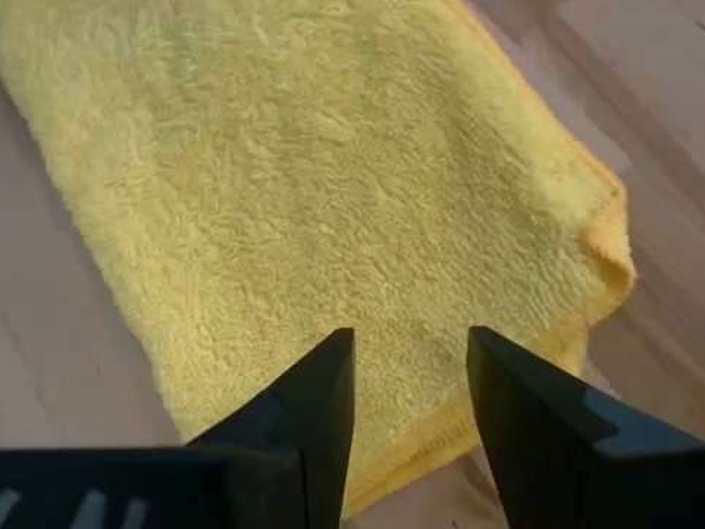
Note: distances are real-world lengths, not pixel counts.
| spatial distance the spot at pixel (696, 324) to the spot at pixel (699, 65) | 68 mm |
| the spot at pixel (281, 241) distance from viewpoint | 156 mm |
| the spot at pixel (696, 324)-to-spot at pixel (298, 259) depth gap | 36 mm |
| 3D distance between the spot at pixel (607, 193) and the spot at pixel (298, 259) | 92 mm |
